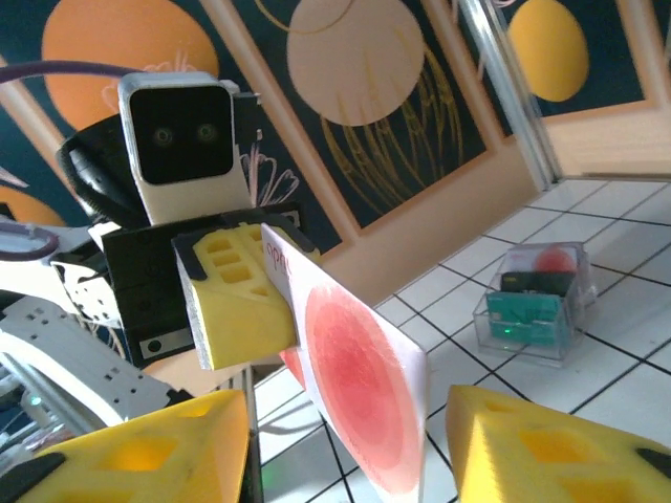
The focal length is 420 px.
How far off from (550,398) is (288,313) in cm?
35.9

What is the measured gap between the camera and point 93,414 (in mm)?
684

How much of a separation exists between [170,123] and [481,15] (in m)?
0.773

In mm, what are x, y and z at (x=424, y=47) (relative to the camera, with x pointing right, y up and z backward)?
(166, 388, -767)

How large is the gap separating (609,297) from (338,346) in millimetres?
474

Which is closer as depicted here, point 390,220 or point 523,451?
point 523,451

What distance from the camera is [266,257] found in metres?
0.145

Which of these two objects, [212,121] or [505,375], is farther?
[505,375]

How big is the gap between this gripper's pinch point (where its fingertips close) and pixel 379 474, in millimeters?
26

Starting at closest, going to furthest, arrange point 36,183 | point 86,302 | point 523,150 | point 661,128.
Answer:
point 86,302, point 661,128, point 36,183, point 523,150

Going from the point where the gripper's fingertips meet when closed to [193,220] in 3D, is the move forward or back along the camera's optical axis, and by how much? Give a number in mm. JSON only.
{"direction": "forward", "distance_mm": 96}

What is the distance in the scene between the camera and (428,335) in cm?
58.5

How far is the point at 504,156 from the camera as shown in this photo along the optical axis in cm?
84.5

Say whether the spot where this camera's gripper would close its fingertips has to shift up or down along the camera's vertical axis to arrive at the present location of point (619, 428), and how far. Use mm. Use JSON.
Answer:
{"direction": "down", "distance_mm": 107}

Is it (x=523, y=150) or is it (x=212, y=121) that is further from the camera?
(x=523, y=150)

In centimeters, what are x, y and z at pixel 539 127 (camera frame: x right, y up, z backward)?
(40.5, 25.5, -81.5)

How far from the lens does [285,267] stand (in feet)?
0.424

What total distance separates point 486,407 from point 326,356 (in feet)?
0.168

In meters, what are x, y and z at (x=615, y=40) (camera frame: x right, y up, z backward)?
(0.406, 0.312, -0.593)

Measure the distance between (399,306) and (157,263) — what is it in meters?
0.557

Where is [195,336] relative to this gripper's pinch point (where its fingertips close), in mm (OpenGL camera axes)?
(-59, 1, -76)

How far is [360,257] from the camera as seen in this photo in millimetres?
814

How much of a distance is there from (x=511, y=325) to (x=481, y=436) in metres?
0.429

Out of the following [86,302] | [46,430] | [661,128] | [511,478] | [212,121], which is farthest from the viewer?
[46,430]

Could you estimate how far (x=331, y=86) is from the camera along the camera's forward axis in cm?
74.7

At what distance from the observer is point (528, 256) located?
489 millimetres

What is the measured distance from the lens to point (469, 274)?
673 millimetres
